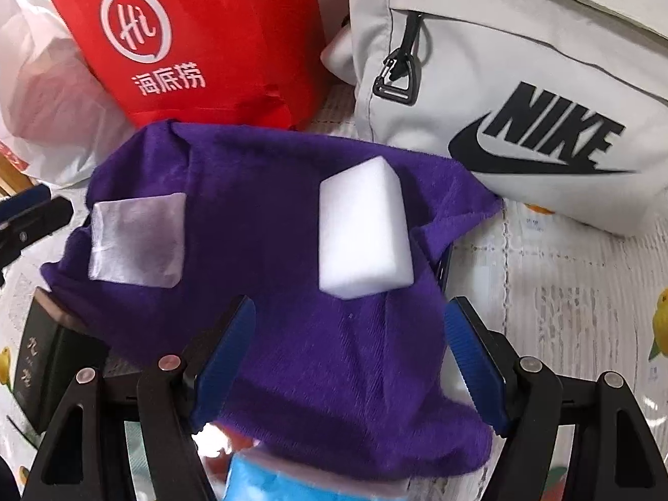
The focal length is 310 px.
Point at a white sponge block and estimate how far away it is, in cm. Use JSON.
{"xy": [364, 252], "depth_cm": 17.3}
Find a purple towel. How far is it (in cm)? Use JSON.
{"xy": [336, 385], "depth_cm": 17.3}
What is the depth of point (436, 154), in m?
0.21
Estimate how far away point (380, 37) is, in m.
0.20
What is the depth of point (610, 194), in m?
0.17
